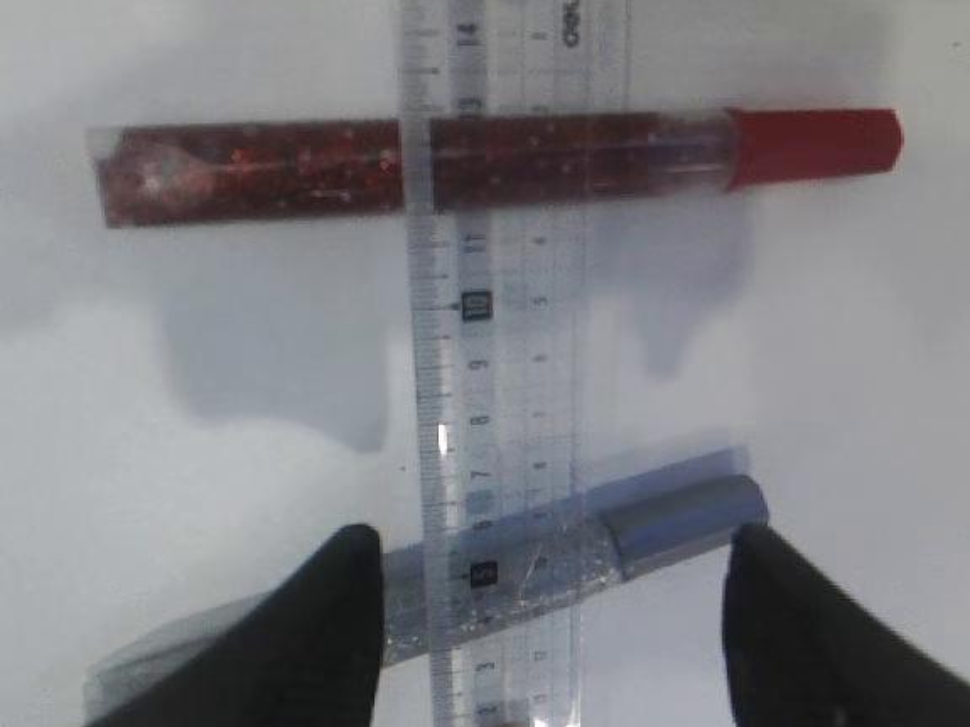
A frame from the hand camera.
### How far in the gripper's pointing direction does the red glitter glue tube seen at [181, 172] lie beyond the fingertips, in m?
About 0.019 meters.

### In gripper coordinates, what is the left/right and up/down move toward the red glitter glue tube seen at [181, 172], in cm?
5.3 centimeters to the left / 5.6 centimeters up.

